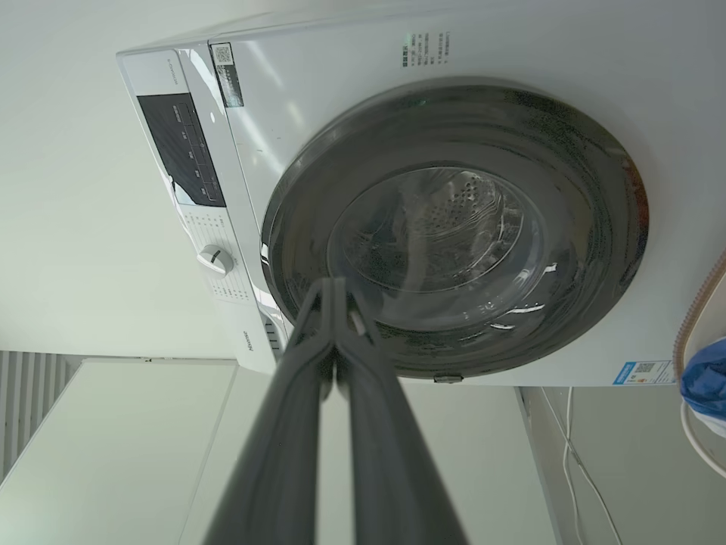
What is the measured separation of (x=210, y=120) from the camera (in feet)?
1.43

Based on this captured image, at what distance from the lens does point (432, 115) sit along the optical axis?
0.38m

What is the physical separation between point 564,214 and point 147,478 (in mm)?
1360

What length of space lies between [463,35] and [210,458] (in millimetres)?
1325

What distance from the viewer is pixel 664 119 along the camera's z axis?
0.42m

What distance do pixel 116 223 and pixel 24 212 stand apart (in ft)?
1.11

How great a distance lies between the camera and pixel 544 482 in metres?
1.27

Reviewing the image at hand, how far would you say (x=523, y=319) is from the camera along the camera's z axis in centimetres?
58.9

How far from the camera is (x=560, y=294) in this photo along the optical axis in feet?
1.78

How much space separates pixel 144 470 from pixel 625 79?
4.940 ft

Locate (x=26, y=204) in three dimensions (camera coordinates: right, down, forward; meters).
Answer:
(-1.146, -0.232, 1.152)

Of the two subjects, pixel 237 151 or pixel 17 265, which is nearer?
pixel 237 151

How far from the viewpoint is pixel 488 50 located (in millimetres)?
381

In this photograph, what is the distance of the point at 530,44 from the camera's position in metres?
0.38

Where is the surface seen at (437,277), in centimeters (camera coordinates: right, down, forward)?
(12.0, 0.7, 62.5)

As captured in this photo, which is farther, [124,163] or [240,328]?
[124,163]

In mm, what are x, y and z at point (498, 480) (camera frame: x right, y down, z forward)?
(447, 689, 1273)

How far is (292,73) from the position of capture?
397 millimetres

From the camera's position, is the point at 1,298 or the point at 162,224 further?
the point at 1,298

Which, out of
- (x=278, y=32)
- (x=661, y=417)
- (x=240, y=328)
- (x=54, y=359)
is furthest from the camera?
(x=54, y=359)

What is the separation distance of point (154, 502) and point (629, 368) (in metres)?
1.28

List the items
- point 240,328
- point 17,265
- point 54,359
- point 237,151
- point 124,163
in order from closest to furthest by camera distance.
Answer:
point 237,151 → point 240,328 → point 124,163 → point 17,265 → point 54,359

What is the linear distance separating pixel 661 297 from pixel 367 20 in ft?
1.85
